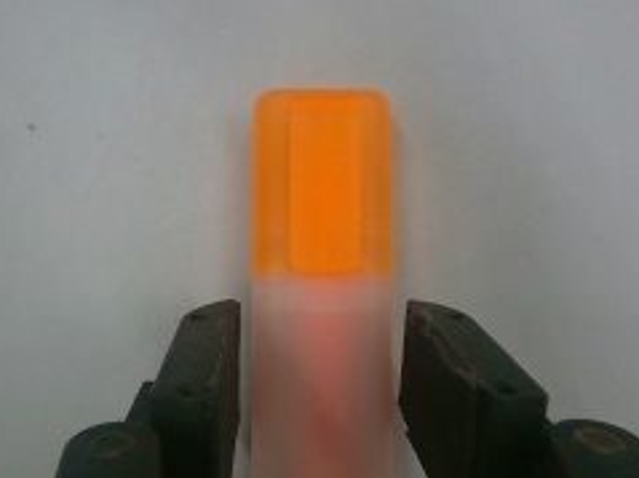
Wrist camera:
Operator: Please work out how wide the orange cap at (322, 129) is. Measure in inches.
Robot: About 1.0 in.
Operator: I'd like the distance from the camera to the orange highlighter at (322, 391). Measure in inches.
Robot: About 3.5 in.
